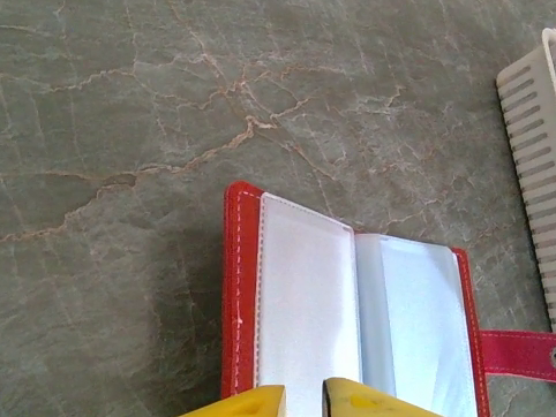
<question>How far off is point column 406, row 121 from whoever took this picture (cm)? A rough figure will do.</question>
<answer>24 centimeters.</answer>
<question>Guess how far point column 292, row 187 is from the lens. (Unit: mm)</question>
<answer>184 millimeters.</answer>
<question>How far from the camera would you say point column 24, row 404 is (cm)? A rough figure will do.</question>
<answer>11 centimeters.</answer>
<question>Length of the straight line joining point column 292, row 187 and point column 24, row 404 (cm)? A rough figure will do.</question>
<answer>11 centimeters.</answer>
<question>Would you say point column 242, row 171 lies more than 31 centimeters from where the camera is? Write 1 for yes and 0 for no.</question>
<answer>0</answer>
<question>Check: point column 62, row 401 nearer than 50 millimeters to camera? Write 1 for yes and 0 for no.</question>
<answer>0</answer>
